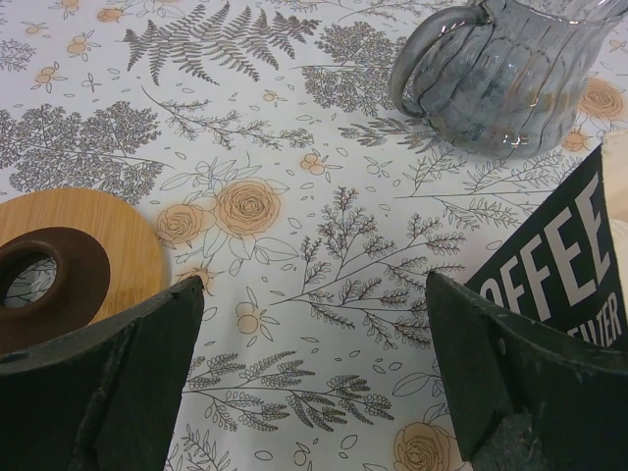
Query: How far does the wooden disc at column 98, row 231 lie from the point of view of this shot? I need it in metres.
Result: 0.206m.
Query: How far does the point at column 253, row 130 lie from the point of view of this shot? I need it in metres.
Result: 0.262m.
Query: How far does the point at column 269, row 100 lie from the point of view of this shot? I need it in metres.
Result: 0.275m.
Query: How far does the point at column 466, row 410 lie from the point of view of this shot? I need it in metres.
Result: 0.111m.
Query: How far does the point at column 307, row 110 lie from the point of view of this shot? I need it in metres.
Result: 0.273m.
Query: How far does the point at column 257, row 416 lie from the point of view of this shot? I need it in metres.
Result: 0.180m.
